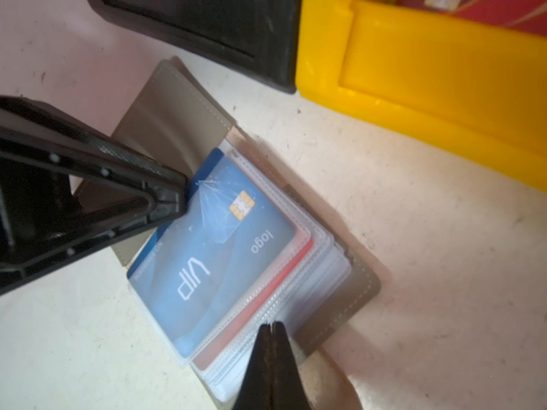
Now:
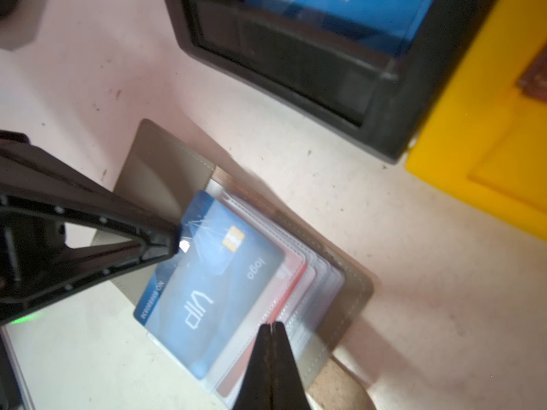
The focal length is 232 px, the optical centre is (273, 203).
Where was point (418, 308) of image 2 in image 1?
[336, 235]
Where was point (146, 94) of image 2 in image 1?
[76, 73]
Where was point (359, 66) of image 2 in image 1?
out of view
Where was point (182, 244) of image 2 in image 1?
moved
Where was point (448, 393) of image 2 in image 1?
[367, 306]
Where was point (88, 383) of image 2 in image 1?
[33, 387]
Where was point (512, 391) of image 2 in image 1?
[414, 291]
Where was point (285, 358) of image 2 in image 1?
on the gripper
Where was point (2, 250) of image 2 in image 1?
moved
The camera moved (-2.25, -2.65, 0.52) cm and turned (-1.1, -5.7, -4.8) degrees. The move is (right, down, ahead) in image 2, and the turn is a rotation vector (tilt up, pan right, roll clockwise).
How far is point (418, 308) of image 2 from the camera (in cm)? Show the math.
Match in image 1: (336, 235)
Lens distortion: small, but non-square pixels can throw off triangulation
Estimated depth ≈ 9.6 cm
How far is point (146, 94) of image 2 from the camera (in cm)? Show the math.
Match in image 1: (76, 73)
Lens distortion: small, but non-square pixels can throw off triangulation
Estimated depth ≈ 17.4 cm
